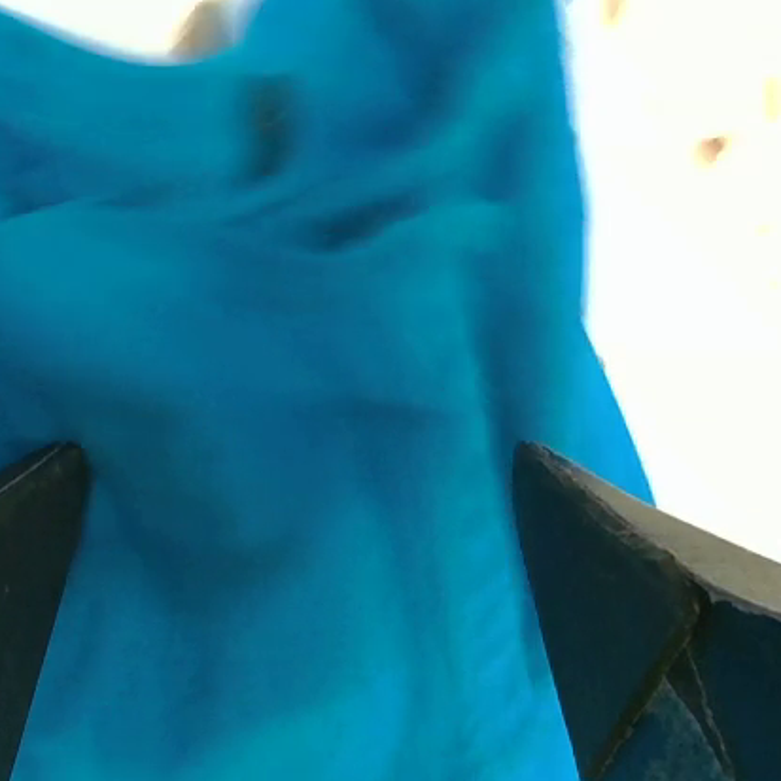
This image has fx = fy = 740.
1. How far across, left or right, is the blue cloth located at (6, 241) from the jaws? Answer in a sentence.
Centering the tool tip on the blue cloth located at (6, 241) calls for a sideways translation of 1.9 inches to the left.
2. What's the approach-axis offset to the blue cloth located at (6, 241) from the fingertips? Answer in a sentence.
In the pointing direction, the distance still to close between the jaws and the blue cloth located at (6, 241) is 0.6 inches.
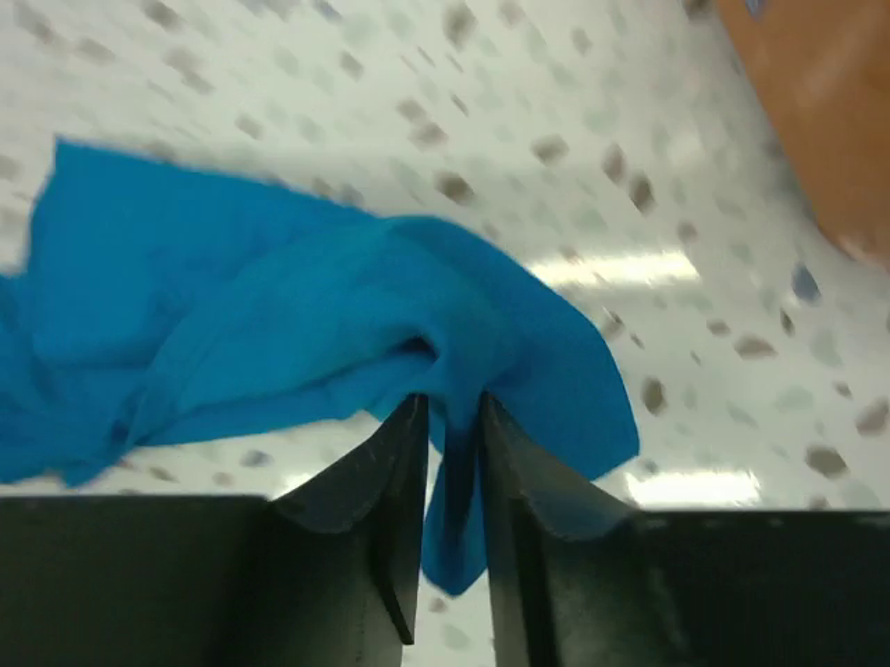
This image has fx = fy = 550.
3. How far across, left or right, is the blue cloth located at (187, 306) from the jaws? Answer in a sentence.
Centering the tool tip on the blue cloth located at (187, 306) calls for a sideways translation of 7.1 inches to the left.
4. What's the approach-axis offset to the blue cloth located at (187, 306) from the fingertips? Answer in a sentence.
In the pointing direction, the distance still to close between the jaws and the blue cloth located at (187, 306) is 6.8 inches.
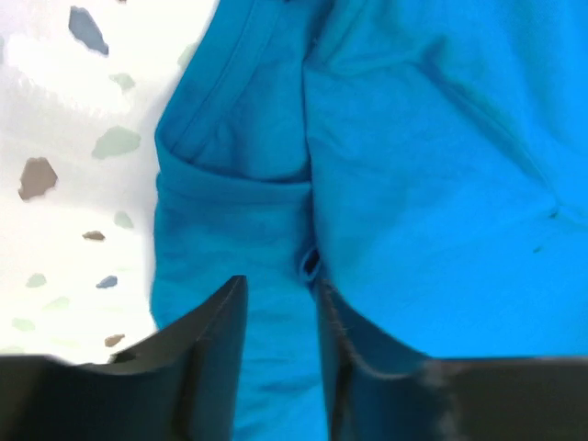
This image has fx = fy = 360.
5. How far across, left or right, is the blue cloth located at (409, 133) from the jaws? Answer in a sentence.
Centering the tool tip on the blue cloth located at (409, 133) calls for a sideways translation of 2.5 inches to the right.
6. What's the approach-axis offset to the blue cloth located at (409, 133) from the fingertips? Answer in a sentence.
In the pointing direction, the distance still to close between the jaws and the blue cloth located at (409, 133) is 2.8 inches.
